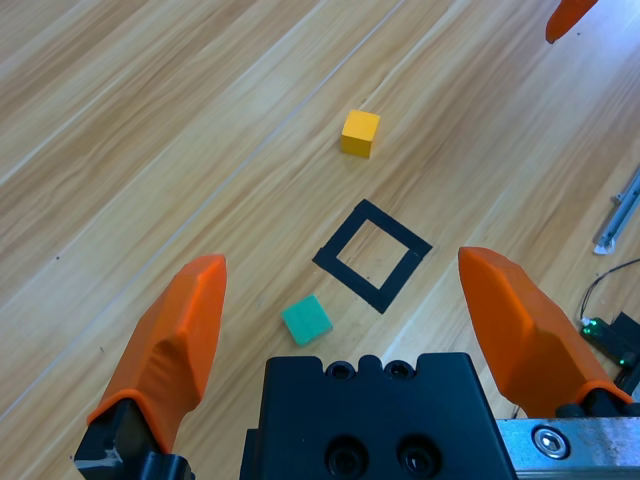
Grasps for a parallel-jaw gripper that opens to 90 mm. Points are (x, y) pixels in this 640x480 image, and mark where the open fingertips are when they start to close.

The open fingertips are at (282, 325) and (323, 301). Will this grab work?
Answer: Yes

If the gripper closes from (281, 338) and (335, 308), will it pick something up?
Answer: Yes

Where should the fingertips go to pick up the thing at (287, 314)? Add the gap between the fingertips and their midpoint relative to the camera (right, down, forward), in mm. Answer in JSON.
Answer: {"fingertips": [[284, 337], [332, 309]], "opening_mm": 62, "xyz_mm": [-11, 88, 434]}

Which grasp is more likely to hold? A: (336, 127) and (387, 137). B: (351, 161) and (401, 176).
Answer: A

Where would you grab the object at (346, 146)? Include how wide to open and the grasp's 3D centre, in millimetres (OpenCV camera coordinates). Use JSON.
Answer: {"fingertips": [[337, 133], [382, 145]], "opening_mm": 60, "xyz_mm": [53, -134, 506]}

